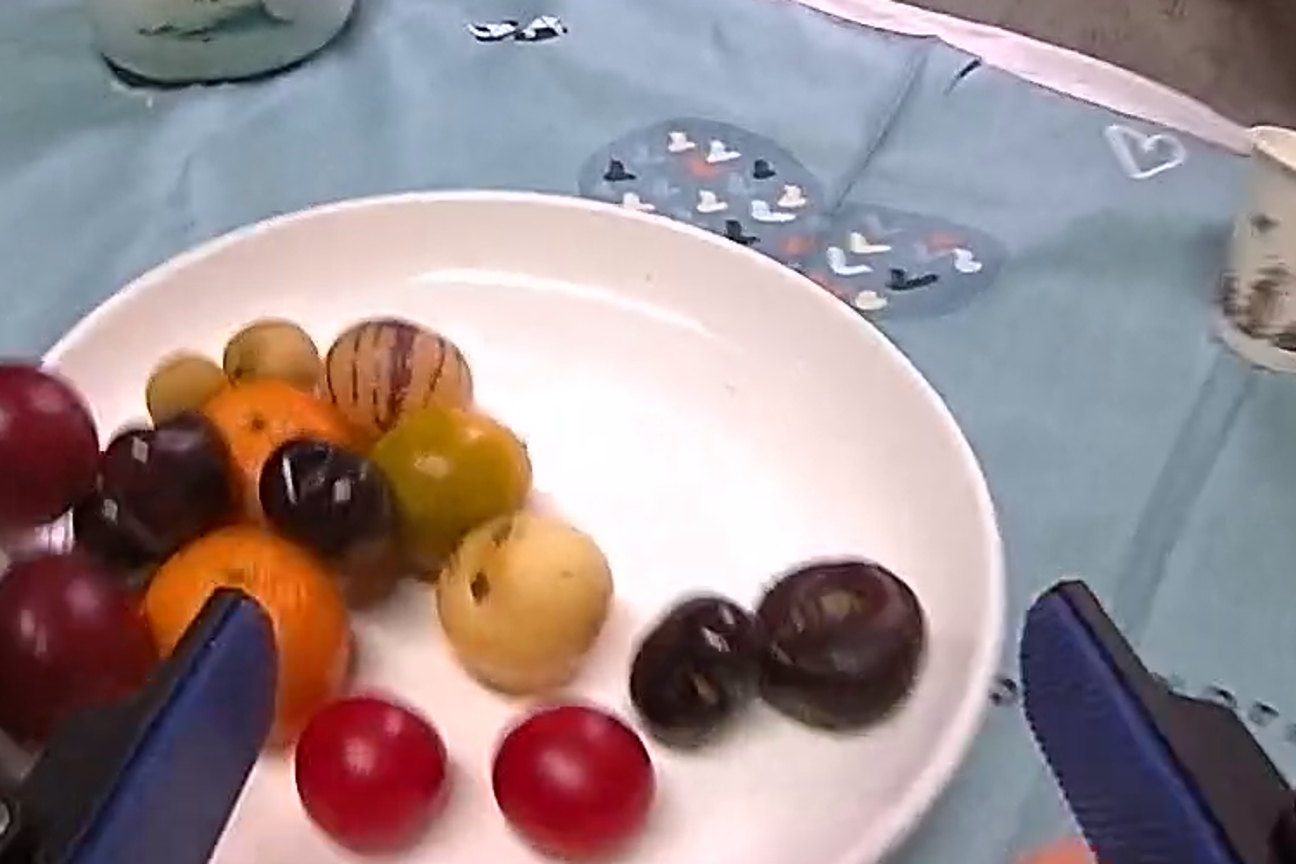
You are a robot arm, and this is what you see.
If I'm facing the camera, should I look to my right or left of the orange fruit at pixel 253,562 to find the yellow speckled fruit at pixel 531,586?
left
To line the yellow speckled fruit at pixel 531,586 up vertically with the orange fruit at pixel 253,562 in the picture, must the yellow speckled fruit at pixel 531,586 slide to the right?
no
